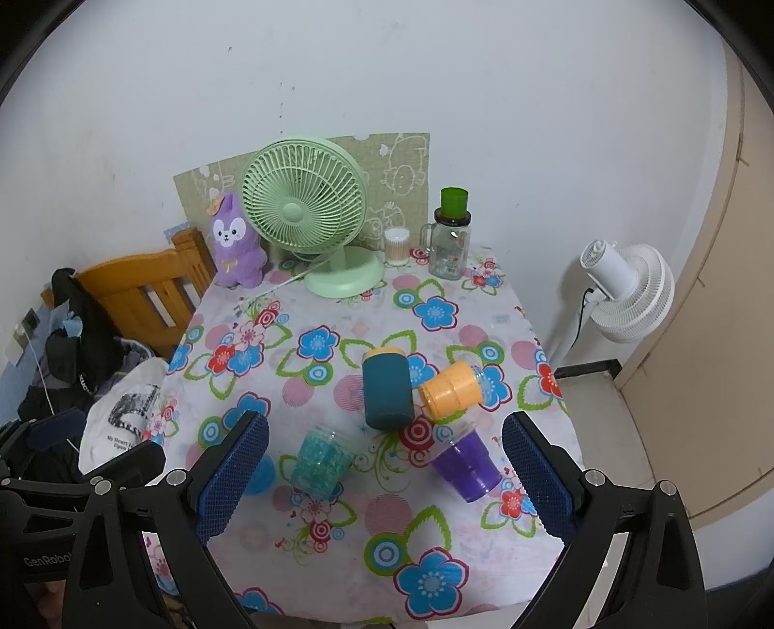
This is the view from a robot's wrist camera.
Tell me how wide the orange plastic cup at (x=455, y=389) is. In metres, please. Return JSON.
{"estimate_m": 0.077}
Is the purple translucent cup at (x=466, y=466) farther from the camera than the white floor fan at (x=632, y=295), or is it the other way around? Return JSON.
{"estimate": "white floor fan"}
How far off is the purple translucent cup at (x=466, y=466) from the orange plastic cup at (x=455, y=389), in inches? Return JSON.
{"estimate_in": 4.1}
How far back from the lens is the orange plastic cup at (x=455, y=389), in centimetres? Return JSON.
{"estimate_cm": 36.9}
